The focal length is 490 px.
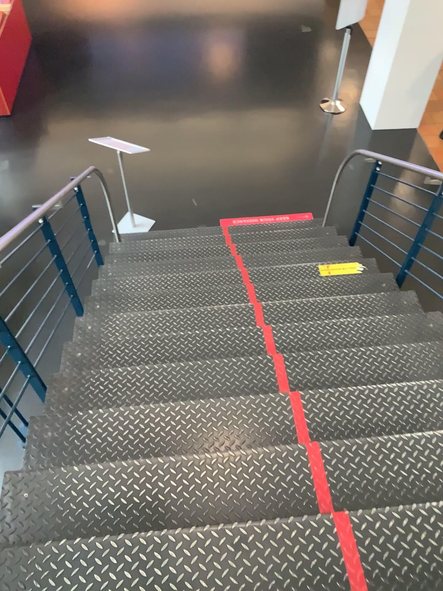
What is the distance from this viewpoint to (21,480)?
175 cm

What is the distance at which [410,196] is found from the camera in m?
3.25

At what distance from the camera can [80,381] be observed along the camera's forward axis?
243 cm

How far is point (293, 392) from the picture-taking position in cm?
222

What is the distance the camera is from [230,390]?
2305 mm

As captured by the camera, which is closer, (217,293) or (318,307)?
(318,307)

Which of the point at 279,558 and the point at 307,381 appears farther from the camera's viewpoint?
the point at 307,381

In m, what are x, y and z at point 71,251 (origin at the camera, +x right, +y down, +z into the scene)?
(-1.33, -0.34, 4.41)

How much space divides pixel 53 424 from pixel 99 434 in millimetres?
232

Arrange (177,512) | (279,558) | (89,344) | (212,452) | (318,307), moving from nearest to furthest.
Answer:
(279,558) < (177,512) < (212,452) < (89,344) < (318,307)

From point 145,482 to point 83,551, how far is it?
321mm

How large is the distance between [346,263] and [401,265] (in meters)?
0.56

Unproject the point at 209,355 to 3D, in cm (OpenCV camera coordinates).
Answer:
(-6, 35, 261)

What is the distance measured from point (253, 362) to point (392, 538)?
3.77 ft

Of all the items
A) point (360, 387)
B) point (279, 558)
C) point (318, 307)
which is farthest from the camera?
point (318, 307)

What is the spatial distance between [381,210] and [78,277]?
96.0 inches

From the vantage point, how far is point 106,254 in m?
4.41

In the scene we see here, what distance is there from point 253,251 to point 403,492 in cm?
274

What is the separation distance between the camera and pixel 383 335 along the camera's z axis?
274cm

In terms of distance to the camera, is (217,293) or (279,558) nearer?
(279,558)

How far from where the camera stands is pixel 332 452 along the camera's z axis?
1.86 metres

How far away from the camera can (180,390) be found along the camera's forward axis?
7.62 ft

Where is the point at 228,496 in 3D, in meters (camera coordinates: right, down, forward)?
(0.03, 0.71, 1.70)
